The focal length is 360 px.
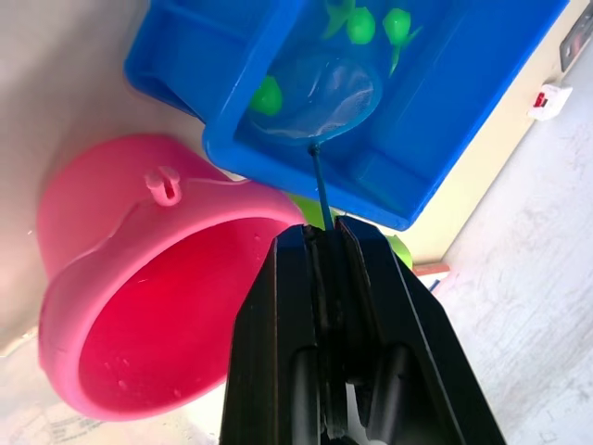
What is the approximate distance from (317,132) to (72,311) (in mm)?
115

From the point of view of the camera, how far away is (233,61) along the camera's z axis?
111mm

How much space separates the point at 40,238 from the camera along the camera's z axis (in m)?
0.160

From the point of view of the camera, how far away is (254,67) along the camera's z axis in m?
0.104

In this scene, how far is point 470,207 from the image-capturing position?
23.54 inches

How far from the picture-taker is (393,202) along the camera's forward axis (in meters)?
0.260

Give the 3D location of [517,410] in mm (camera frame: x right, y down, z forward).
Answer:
(365, 315, 591)

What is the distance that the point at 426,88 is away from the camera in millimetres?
265

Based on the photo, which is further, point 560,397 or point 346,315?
point 560,397

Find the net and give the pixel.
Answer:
(313, 95)

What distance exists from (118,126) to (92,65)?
28 millimetres

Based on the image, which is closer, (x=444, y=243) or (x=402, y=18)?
(x=402, y=18)

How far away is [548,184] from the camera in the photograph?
55.0 centimetres

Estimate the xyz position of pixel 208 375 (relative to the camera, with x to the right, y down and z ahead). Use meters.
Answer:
(-0.039, 0.069, 0.160)

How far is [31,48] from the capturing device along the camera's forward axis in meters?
0.142

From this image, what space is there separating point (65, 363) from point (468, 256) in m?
0.647

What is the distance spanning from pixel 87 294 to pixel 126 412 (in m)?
0.062
